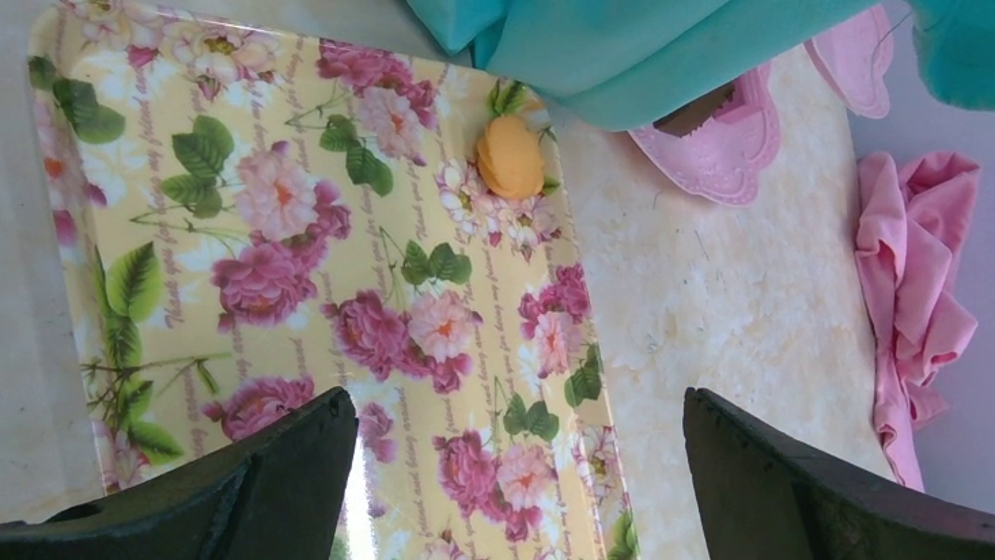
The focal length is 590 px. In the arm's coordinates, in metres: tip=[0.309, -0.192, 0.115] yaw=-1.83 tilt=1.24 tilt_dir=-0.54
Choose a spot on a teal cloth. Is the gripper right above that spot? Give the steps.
Teal cloth: at (621, 57)
Where the gripper would land: (355, 430)
Gap right in the picture: about 0.056 m
Gap up in the picture: about 0.138 m
Picture right, in the arm's axes = (cos(yaw), sin(yaw)) = (cos(-1.83), sin(-1.83)) = (-0.256, -0.967)
Picture up, in the arm's axes = (-sin(yaw), cos(yaw)) = (0.967, -0.256)
Move = gap right * picture right + gap up * picture up = 0.056 * (-0.256, -0.967) + 0.138 * (0.967, -0.256) = (0.119, -0.089) m
New position = tip + move = (0.309, -0.192) + (0.119, -0.089) = (0.428, -0.281) m
Length of the move = sqrt(0.119^2 + (-0.089)^2) = 0.149 m
Lined up (within 0.02 m)? 0.149 >= 0.02, so no
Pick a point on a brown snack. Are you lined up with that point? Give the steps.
Brown snack: at (510, 162)
Where the gripper would land: (355, 430)
Gap right in the picture: about 0.057 m
Gap up in the picture: about 0.127 m
Picture right, in the arm's axes = (cos(yaw), sin(yaw)) = (cos(-1.83), sin(-1.83)) = (-0.256, -0.967)
Picture up, in the arm's axes = (-sin(yaw), cos(yaw)) = (0.967, -0.256)
Move = gap right * picture right + gap up * picture up = 0.057 * (-0.256, -0.967) + 0.127 * (0.967, -0.256) = (0.108, -0.088) m
New position = tip + move = (0.309, -0.192) + (0.108, -0.088) = (0.417, -0.280) m
Length of the move = sqrt(0.108^2 + (-0.088)^2) = 0.139 m
Lined up (within 0.02 m)? 0.139 >= 0.02, so no
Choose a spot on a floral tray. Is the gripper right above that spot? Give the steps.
Floral tray: at (298, 254)
Where the gripper would land: (355, 430)
Gap right in the picture: about -0.030 m
Gap up in the picture: about 0.062 m
Picture right, in the arm's axes = (cos(yaw), sin(yaw)) = (cos(-1.83), sin(-1.83)) = (-0.256, -0.967)
Picture up, in the arm's axes = (-sin(yaw), cos(yaw)) = (0.967, -0.256)
Move = gap right * picture right + gap up * picture up = -0.030 * (-0.256, -0.967) + 0.062 * (0.967, -0.256) = (0.068, 0.013) m
New position = tip + move = (0.309, -0.192) + (0.068, 0.013) = (0.377, -0.179) m
Length of the move = sqrt(0.068^2 + 0.013^2) = 0.069 m
Lined up (within 0.02 m)? 0.069 >= 0.02, so no
